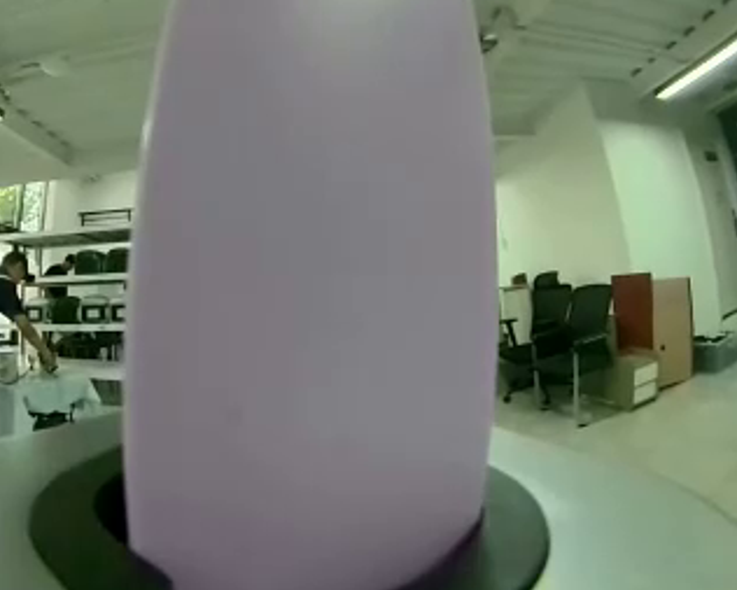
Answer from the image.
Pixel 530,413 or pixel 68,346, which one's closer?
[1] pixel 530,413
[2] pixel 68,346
1
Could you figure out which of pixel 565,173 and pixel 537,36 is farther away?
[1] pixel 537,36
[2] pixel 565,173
2
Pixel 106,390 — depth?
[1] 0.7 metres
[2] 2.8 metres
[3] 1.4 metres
2
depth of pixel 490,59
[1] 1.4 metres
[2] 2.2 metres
2
